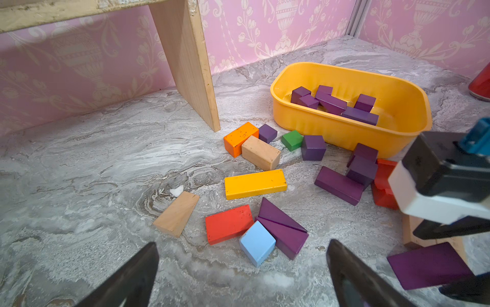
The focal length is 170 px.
1. Splitting the image down the middle, would the left piece hold more or less of the yellow storage bin at (402,108) than the right piece?
less
2. If the camera focused exactly on the green block at (291,139), would the light blue block at (257,242) be blurred because it lies behind the focus or in front of the focus?
in front of the focus
3. Want the yellow storage bin at (402,108) closer to the image centre? Push it from which side, right or left?
right
4. Would an on-camera flash light the green block at (291,139) more strongly than the light blue block at (257,242)?
no
5. If the gripper visits the green block at (291,139) and then comes home, is the homeward part of the trip rightward as seen from the wrist camera?
no
